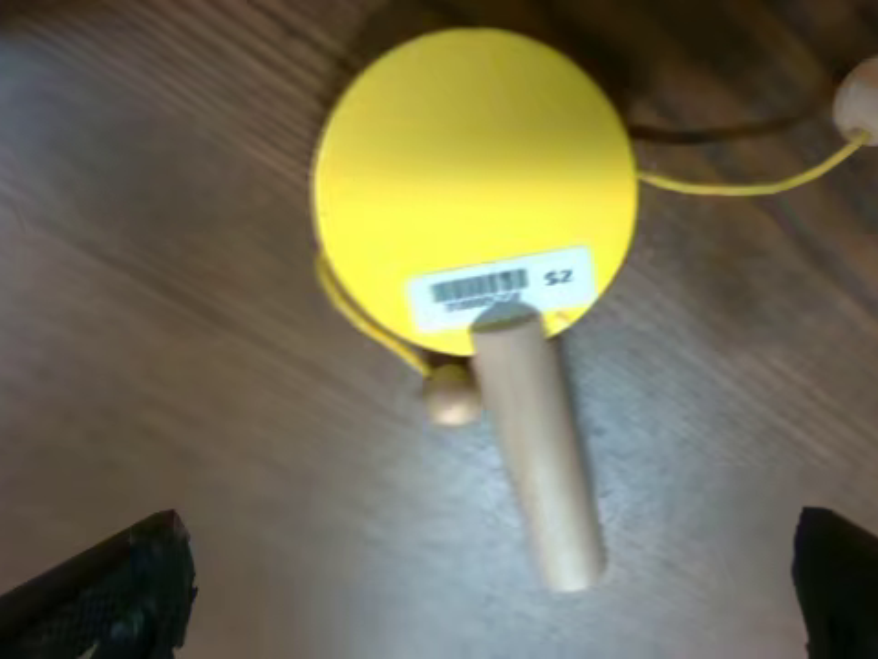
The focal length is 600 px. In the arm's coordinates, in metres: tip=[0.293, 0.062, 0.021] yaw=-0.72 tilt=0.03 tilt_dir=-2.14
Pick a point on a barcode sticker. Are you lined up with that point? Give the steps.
Barcode sticker: at (544, 280)
Where the gripper would land: (475, 422)
Offset right in the image: about 0.011 m
Offset up in the image: about 0.038 m
Image right, in the arm's axes = (cos(yaw), sin(yaw)) = (cos(-0.72), sin(-0.72)) = (0.752, -0.659)
Image up, in the arm's axes = (-sin(yaw), cos(yaw)) = (0.659, 0.752)
Move = offset right * image right + offset up * image up = 0.011 * (0.752, -0.659) + 0.038 * (0.659, 0.752) = (0.033, 0.021) m
Goal = tip + move = (0.293, 0.062) + (0.033, 0.021) = (0.326, 0.083) m
Length of the move = sqrt(0.033^2 + 0.021^2) = 0.039 m
Lined up (within 0.02 m)? 0.039 >= 0.02, so no
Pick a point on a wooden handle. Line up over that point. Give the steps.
Wooden handle: at (514, 363)
Where the gripper would land: (475, 422)
Offset right in the image: about 0.006 m
Offset up in the image: about 0.023 m
Image right, in the arm's axes = (cos(yaw), sin(yaw)) = (cos(-0.72), sin(-0.72)) = (0.752, -0.659)
Image up, in the arm's axes = (-sin(yaw), cos(yaw)) = (0.659, 0.752)
Move = offset right * image right + offset up * image up = 0.006 * (0.752, -0.659) + 0.023 * (0.659, 0.752) = (0.020, 0.013) m
Goal = tip + move = (0.293, 0.062) + (0.020, 0.013) = (0.313, 0.075) m
Length of the move = sqrt(0.020^2 + 0.013^2) = 0.024 m
Lined up before moving (within 0.02 m)? 0.024 >= 0.02, so no
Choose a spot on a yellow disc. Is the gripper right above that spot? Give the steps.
Yellow disc: at (474, 165)
Where the gripper would land: (475, 422)
Offset right in the image: about 0.000 m
Offset up in the image: about 0.056 m
Image right, in the arm's axes = (cos(yaw), sin(yaw)) = (cos(-0.72), sin(-0.72)) = (0.752, -0.659)
Image up, in the arm's axes = (-sin(yaw), cos(yaw)) = (0.659, 0.752)
Move = offset right * image right + offset up * image up = 0.000 * (0.752, -0.659) + 0.056 * (0.659, 0.752) = (0.037, 0.042) m
Goal = tip + move = (0.293, 0.062) + (0.037, 0.042) = (0.330, 0.104) m
Length of the move = sqrt(0.037^2 + 0.042^2) = 0.056 m
Lined up (within 0.02 m)? 0.056 >= 0.02, so no
